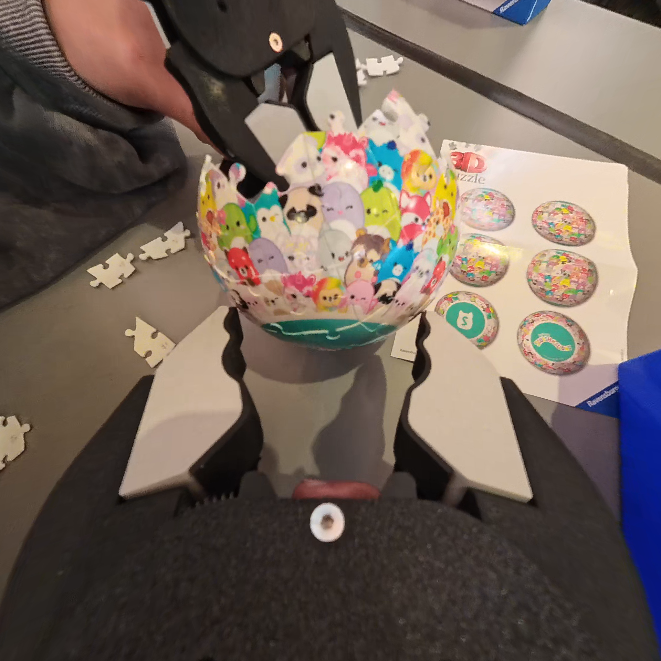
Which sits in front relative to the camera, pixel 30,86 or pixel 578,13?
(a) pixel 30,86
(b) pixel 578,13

a

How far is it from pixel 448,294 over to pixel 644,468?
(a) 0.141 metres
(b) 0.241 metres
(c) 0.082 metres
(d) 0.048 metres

a

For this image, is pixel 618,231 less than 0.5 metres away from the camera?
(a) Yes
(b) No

a

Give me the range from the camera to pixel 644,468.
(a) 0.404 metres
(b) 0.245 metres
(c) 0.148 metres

c

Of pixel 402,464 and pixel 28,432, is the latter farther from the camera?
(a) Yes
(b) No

a

